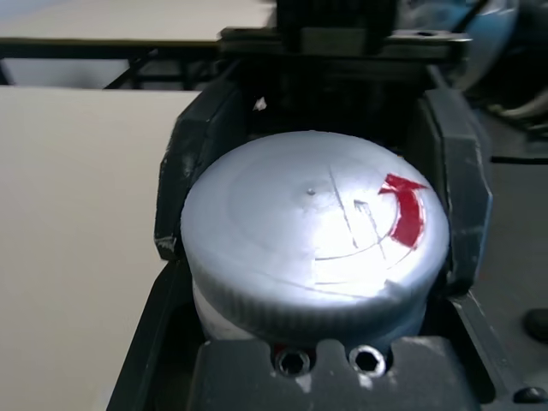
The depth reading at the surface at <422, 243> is 7 cm.
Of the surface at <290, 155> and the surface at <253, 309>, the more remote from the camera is the surface at <290, 155>.
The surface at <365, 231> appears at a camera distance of 7 cm.
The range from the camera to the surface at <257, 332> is 6 cm.
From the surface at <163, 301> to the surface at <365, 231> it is 5 cm.
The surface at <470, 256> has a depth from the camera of 8 cm.
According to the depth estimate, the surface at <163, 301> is 8 cm from the camera.
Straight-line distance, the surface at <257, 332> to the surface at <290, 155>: 4 cm.
